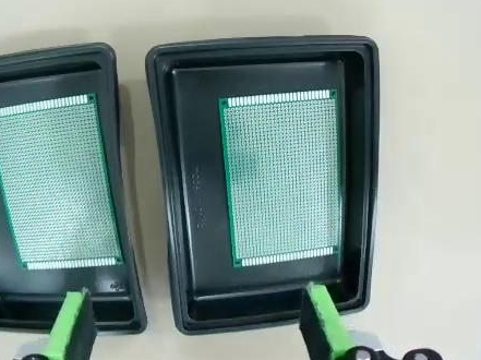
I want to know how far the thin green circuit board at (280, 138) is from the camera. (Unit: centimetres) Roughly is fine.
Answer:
25 centimetres
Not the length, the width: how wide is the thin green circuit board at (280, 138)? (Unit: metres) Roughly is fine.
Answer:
0.08 metres
